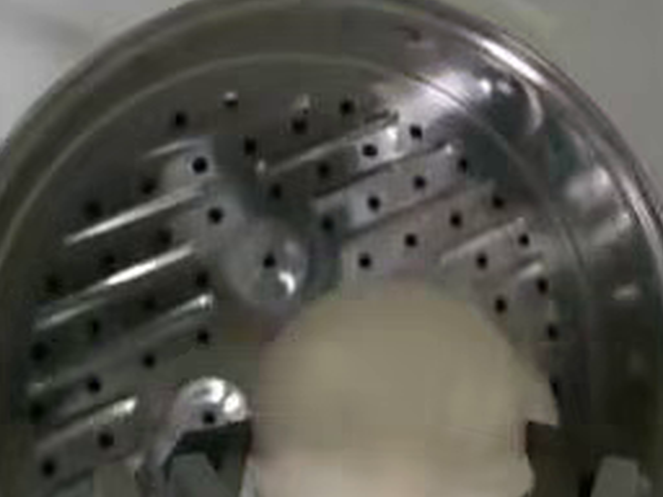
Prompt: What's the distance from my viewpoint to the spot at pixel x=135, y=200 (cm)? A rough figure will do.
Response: In this image, the depth of the spot at pixel x=135, y=200 is roughly 37 centimeters.

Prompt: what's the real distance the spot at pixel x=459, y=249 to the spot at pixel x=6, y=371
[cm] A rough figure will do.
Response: Taking depth into account, the spot at pixel x=459, y=249 and the spot at pixel x=6, y=371 are 20 centimeters apart.

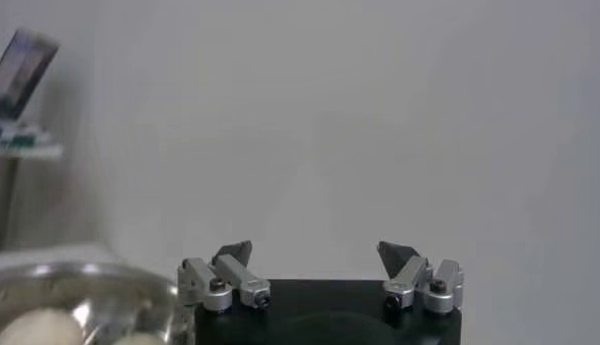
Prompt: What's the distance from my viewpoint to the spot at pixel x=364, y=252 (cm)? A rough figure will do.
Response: In this image, the depth of the spot at pixel x=364, y=252 is roughly 46 centimeters.

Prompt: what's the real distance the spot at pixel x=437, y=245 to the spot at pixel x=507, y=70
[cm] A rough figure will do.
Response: Taking depth into account, the spot at pixel x=437, y=245 and the spot at pixel x=507, y=70 are 22 centimeters apart.

